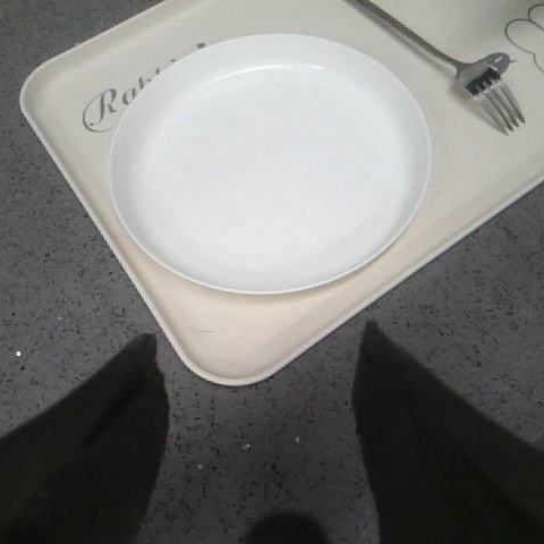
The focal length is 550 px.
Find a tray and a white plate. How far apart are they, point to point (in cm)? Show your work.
Tray: pixel (235, 339), depth ≈ 28.7 cm
White plate: pixel (270, 159), depth ≈ 33.9 cm
Offset across the image ≈ 10.3 cm
Depth offset = 33.9 - 28.7 = 5.2 cm
Straight-line distance = √(offset across the image² + depth offset²) = √(10.3² + 5.2²) = 11.5 cm
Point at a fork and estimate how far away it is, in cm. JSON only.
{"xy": [479, 76], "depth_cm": 34.1}
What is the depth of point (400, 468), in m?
0.095
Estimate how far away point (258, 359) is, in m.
0.281
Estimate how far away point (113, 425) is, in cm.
8.7
